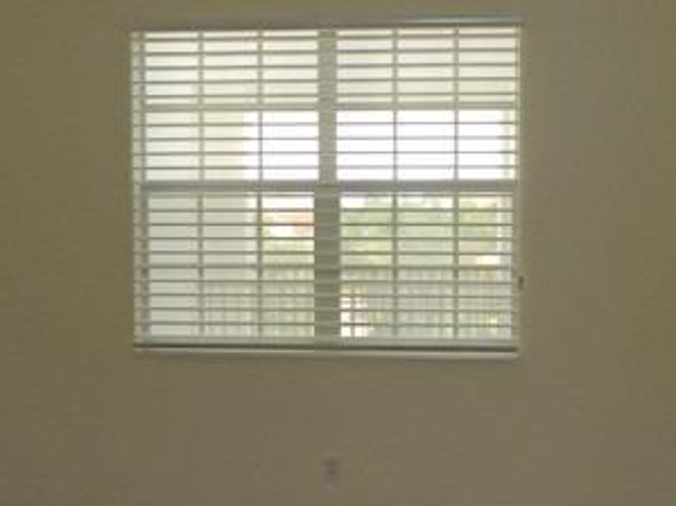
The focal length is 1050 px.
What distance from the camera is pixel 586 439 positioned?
469 cm

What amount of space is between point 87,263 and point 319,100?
51.6 inches

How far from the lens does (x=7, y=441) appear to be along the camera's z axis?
4979mm

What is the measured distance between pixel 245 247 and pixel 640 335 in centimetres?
183

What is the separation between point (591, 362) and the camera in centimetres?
467

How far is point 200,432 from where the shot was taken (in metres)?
4.88

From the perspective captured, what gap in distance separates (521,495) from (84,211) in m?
2.39

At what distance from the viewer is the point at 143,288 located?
4.92 metres

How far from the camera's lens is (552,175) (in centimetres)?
465

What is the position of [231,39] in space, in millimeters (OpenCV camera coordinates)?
(-481, -970, 4835)

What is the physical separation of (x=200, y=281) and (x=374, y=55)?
1300mm

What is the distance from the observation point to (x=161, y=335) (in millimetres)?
4921

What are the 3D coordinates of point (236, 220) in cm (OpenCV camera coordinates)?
(-47, -15, 486)

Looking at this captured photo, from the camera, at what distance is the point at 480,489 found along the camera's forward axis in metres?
4.75

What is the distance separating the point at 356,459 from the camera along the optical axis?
4808 millimetres

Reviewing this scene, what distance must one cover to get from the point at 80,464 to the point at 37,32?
2.01m

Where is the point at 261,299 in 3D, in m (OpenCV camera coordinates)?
(-0.35, 0.21, 4.84)

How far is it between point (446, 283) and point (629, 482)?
47.7 inches
